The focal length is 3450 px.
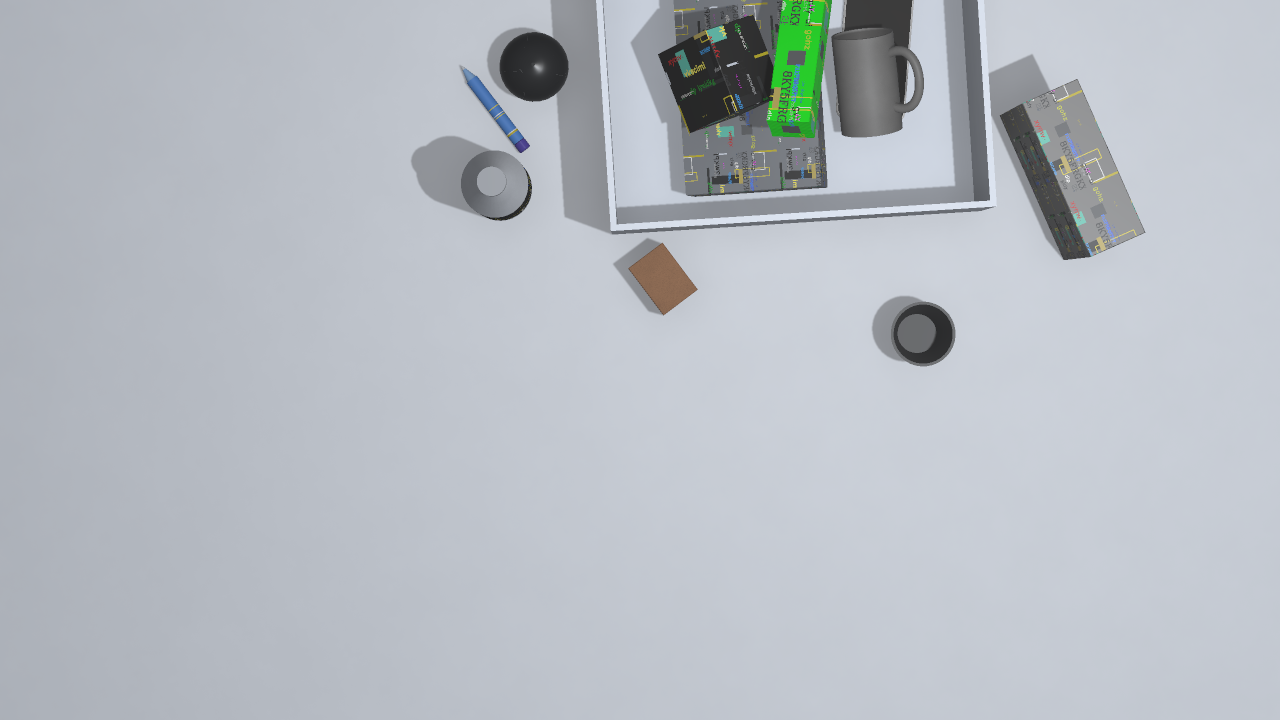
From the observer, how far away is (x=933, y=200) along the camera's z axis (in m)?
3.734

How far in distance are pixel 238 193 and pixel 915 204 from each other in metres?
0.733

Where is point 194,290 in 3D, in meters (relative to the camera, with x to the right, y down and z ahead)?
(-0.483, -0.075, 3.739)

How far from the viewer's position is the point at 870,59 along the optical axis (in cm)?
364.5

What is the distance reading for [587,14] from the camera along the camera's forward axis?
12.251 feet

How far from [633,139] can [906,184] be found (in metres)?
0.299

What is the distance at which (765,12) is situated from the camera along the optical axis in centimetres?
365.5

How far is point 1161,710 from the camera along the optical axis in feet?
12.287

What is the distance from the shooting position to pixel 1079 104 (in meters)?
3.511

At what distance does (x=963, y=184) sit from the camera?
3.734m

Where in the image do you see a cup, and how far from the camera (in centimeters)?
(923,334), 373.5 centimeters

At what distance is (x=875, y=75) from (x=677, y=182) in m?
0.250

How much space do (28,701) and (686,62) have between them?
39.26 inches

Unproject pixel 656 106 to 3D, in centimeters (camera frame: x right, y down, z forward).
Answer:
(1.8, -27.4, 373.3)

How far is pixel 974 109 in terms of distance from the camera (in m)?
3.668

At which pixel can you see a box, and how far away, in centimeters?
(663, 279), 367.7 centimeters
